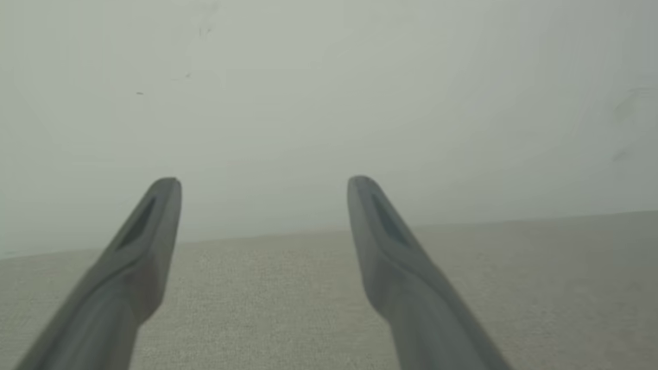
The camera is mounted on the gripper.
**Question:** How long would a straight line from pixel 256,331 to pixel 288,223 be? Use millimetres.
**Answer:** 381 millimeters

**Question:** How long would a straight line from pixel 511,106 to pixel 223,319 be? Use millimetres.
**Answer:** 600 millimeters

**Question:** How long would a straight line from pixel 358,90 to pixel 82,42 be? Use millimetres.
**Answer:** 421 millimeters

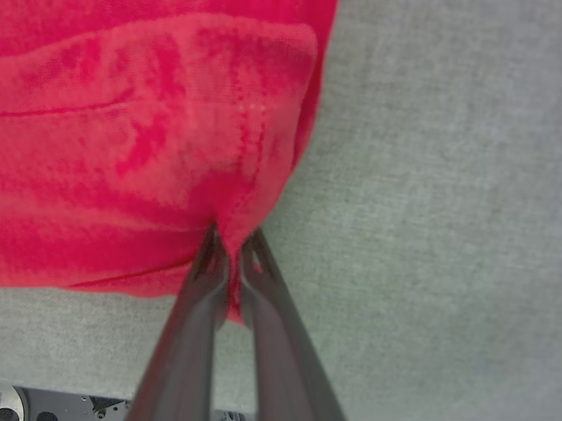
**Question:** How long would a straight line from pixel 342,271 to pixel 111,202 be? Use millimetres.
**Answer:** 70 millimeters

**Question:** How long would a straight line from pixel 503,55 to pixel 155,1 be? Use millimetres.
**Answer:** 92 millimeters

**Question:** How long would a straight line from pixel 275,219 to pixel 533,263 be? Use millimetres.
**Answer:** 84 millimeters

